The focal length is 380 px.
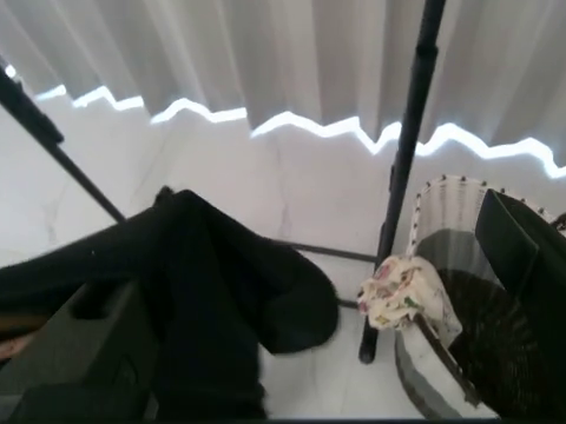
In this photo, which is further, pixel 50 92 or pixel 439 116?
pixel 50 92

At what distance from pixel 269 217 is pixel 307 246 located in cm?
15.9

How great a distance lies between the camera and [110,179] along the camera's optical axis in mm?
1328

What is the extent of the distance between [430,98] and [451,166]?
22.6 cm

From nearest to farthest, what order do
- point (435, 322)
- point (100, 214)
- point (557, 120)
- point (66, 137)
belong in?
1. point (435, 322)
2. point (557, 120)
3. point (100, 214)
4. point (66, 137)

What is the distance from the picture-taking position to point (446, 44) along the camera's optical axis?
96.2 cm

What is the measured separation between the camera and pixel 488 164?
3.824ft

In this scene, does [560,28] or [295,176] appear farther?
[295,176]

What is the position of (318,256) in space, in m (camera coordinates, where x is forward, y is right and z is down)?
(1.086, 0.104, 0.126)

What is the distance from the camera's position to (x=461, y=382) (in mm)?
473

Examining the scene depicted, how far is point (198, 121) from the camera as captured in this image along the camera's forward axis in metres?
1.410

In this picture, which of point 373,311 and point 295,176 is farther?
point 295,176

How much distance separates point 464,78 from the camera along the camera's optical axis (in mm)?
1041

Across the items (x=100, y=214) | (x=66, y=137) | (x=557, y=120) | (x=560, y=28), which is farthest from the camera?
(x=66, y=137)

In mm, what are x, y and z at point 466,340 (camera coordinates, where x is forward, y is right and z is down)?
(880, 437, 308)

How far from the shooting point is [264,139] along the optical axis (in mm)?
1333

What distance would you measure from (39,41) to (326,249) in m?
1.214

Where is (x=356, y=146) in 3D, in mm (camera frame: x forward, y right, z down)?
(1263, 247, -218)

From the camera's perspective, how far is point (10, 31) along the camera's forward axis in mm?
1374

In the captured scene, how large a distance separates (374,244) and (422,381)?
49.2 centimetres

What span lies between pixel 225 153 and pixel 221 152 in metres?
0.018

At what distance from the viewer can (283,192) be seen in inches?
47.92

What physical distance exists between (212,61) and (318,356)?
95.0 centimetres
